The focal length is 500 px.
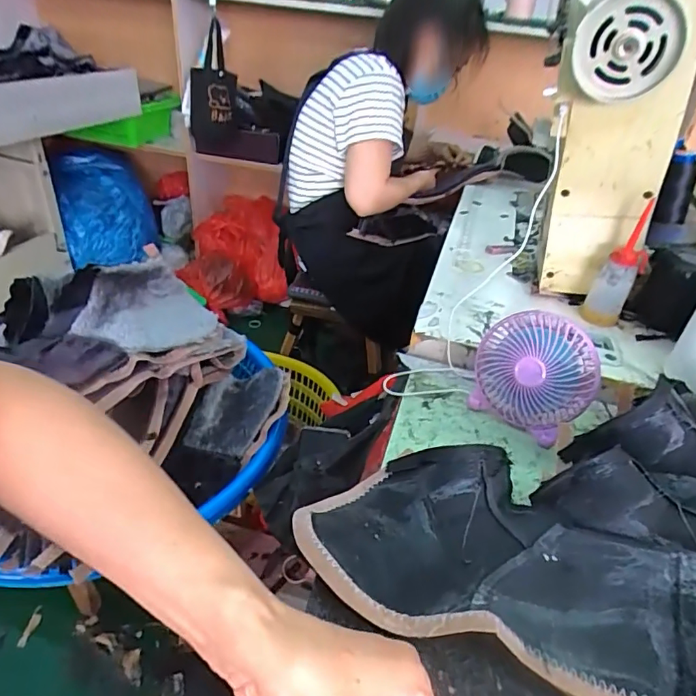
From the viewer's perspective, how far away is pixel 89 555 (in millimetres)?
264

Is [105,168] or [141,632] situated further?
[105,168]

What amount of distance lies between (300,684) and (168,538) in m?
0.092

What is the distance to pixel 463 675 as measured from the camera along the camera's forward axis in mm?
345

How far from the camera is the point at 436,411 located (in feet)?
2.001

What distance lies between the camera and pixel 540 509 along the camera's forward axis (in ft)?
1.442

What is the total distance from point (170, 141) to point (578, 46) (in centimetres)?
136.0

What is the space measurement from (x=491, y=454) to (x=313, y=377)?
0.907 metres

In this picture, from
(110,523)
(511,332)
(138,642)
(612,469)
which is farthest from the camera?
(138,642)

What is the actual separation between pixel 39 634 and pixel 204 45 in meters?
1.397

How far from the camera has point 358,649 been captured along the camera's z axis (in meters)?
0.239

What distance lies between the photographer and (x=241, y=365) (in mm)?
923

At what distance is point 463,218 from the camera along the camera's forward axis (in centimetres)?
110.3

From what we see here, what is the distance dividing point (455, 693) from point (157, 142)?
1704 mm

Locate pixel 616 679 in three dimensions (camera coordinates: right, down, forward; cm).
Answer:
(17.4, 21.5, 32.6)

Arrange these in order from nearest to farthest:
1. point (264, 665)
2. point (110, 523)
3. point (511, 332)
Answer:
point (264, 665) < point (110, 523) < point (511, 332)

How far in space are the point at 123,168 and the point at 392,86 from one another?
1.092 meters

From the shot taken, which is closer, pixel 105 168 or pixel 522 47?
pixel 522 47

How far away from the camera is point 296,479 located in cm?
64.3

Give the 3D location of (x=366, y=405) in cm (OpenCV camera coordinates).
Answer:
(2.5, 7.8, 69.0)

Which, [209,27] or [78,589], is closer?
[78,589]

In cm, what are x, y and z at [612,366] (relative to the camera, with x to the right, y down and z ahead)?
(35.4, 2.5, 67.4)

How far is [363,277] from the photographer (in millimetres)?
1209
